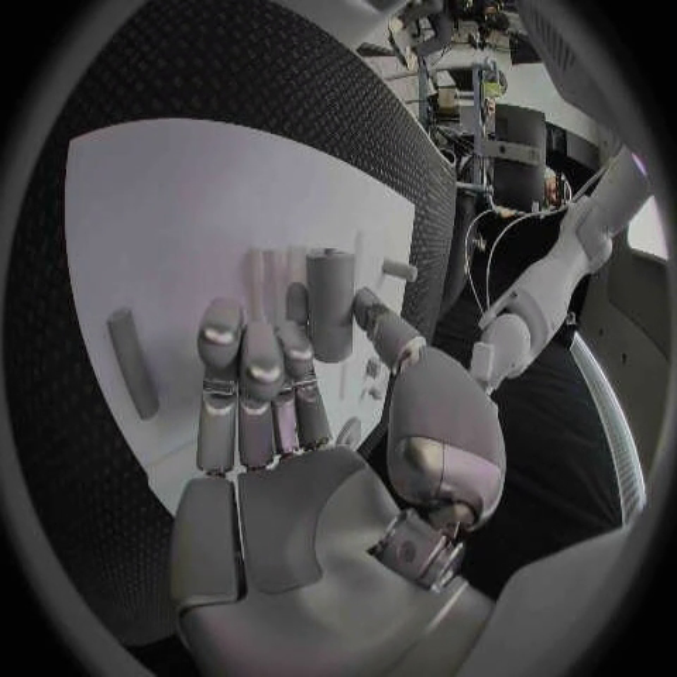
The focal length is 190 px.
Looking at the surface at (x=351, y=363) and the upright peg at pixel (x=327, y=302), the one further back is the surface at (x=351, y=363).
Looking at the surface at (x=398, y=175) and the surface at (x=220, y=157), the one further back is the surface at (x=398, y=175).
Looking at the surface at (x=308, y=174) and the surface at (x=205, y=289), the one further back is the surface at (x=308, y=174).
The surface at (x=250, y=234) has a depth from the camera of 111 mm.
The distance separating the upright peg at pixel (x=327, y=302) and the surface at (x=205, y=289) is roughly 78 mm.
The surface at (x=329, y=299) sits 116 mm from the camera.
